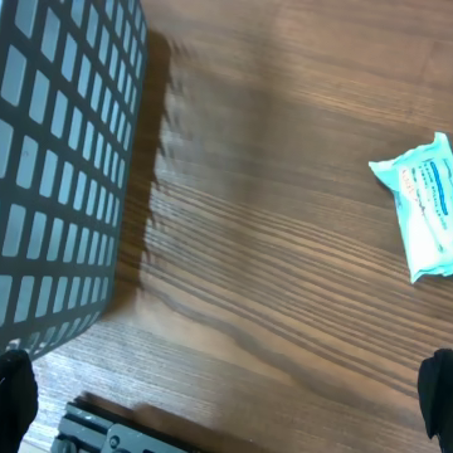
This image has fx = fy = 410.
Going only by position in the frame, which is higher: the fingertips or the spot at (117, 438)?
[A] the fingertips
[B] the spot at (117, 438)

A

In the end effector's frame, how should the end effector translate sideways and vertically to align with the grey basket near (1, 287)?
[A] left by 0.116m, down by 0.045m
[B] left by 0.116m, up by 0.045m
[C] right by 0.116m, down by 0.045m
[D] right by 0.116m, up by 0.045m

A

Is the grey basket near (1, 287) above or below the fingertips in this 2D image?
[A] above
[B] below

A

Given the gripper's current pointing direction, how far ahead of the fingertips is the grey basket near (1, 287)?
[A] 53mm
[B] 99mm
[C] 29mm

B

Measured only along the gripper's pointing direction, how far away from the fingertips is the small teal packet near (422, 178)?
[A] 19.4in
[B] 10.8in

B

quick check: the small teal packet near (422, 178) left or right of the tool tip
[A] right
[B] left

A

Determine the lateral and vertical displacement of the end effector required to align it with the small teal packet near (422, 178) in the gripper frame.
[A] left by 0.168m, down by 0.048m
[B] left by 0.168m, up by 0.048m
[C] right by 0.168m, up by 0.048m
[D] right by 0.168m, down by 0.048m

D

